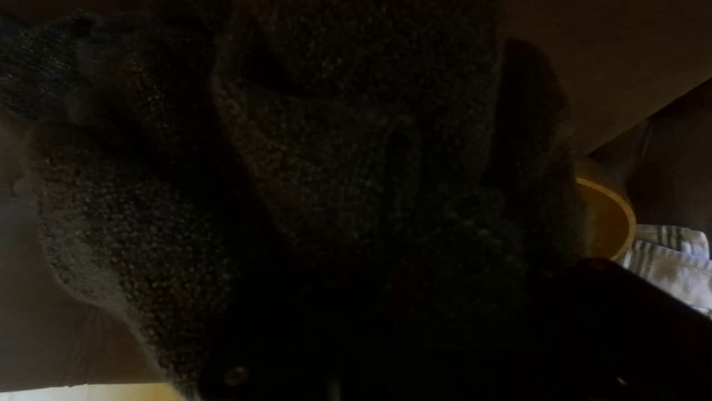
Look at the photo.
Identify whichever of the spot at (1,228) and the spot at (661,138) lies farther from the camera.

The spot at (661,138)

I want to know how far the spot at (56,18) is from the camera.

0.32 m

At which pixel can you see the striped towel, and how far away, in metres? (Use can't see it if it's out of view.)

(676,269), 0.52 m

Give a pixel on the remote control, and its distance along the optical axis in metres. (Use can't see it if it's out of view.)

can't see it

